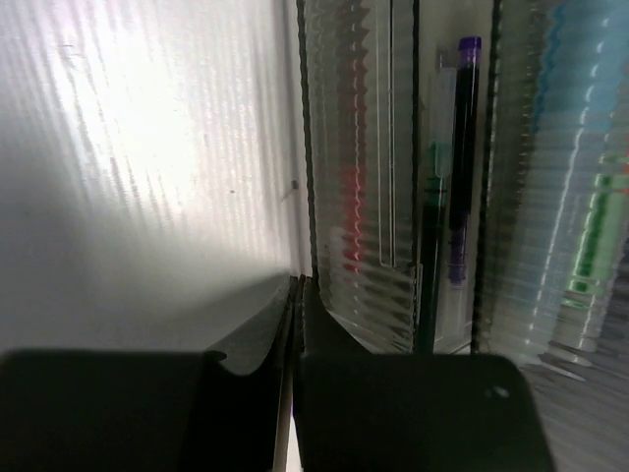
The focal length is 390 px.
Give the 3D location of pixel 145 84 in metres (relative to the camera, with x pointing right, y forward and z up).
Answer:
(-0.049, 0.110, 0.045)

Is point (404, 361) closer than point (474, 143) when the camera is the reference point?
Yes

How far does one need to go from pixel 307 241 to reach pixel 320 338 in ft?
0.232

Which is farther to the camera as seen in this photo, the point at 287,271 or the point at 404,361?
the point at 287,271

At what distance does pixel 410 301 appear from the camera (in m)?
0.121

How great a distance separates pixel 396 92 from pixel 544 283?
6.7 cm

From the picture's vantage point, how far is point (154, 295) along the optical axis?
4.79 inches

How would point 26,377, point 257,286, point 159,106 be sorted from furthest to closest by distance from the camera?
point 257,286 > point 159,106 > point 26,377

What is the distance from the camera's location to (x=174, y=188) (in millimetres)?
120

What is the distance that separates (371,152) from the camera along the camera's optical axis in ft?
0.388

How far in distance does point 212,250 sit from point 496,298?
9.2 centimetres

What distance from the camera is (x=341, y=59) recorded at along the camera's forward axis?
11.9cm

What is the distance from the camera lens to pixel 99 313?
0.113m

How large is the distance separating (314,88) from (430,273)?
7.3 cm

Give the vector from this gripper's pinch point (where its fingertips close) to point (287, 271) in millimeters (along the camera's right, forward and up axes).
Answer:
(-4, 1, 5)

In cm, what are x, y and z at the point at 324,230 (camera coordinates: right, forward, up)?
(0.4, 14.3, 0.4)

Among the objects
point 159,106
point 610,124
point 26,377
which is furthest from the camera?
point 159,106

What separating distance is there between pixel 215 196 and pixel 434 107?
73 millimetres

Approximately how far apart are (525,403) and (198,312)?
0.379 feet

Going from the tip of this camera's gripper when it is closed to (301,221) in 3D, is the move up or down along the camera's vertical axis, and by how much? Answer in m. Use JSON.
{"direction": "up", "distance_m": 0.024}

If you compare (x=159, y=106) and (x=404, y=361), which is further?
(x=159, y=106)

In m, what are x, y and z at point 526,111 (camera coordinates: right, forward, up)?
(0.055, 0.099, 0.034)

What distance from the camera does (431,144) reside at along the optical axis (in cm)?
10.8

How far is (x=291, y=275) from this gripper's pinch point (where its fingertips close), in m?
0.005

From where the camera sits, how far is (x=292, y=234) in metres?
0.149

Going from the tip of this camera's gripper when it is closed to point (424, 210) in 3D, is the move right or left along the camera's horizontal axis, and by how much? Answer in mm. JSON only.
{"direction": "right", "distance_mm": 38}

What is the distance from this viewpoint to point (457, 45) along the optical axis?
3.99 inches
